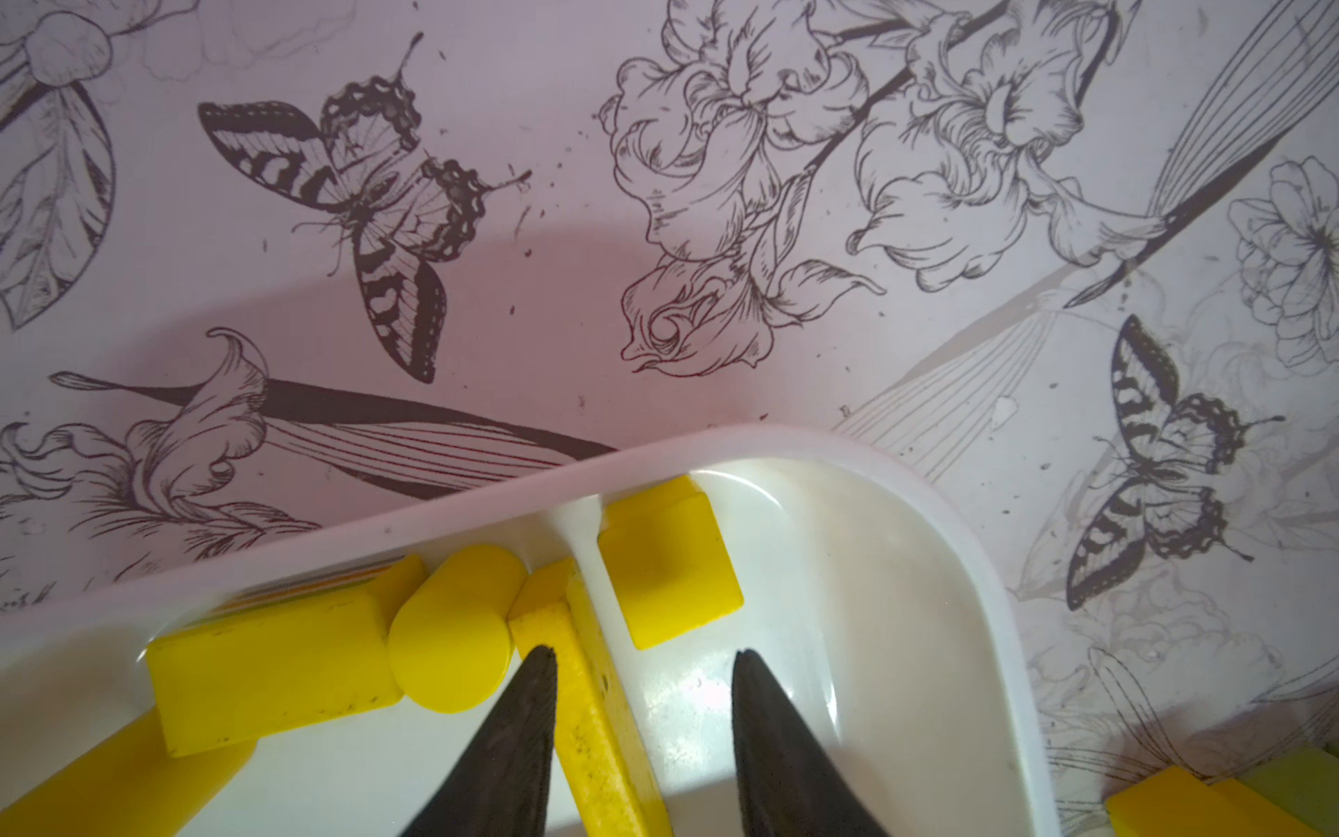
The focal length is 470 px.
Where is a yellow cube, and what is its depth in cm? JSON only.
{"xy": [662, 547], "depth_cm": 11.7}
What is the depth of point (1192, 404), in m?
0.157
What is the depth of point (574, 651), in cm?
11.8
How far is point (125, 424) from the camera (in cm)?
13.9
